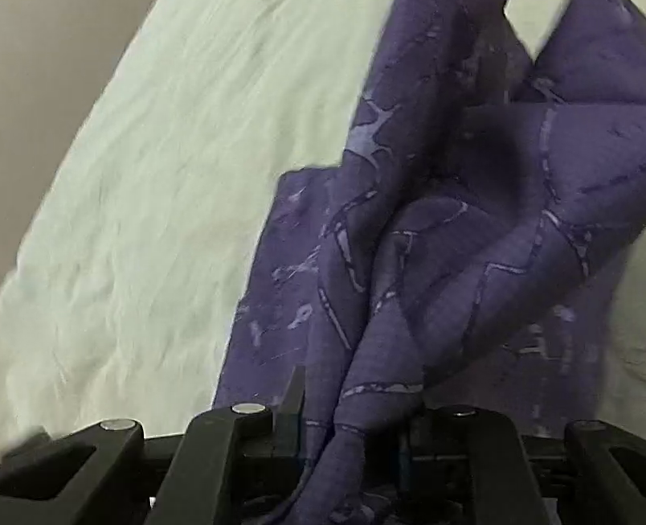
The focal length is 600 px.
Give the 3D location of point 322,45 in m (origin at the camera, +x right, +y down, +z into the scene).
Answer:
(-0.002, -0.200, 0.530)

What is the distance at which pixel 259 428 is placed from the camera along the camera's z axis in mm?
98

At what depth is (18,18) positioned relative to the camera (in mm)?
1243

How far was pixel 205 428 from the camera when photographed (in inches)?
3.61

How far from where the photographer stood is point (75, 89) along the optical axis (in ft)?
4.490

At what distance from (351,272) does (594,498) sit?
0.056 meters

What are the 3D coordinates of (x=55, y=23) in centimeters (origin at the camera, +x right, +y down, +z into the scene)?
(-67.4, -59.2, 131.3)

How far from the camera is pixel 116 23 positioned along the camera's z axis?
1430mm

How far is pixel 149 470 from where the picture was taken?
0.088m

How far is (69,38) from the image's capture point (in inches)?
52.81

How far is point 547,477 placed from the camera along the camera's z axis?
85mm

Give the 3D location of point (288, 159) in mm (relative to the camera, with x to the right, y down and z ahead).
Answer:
(-28, -83, 479)

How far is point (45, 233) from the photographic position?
75.7 centimetres
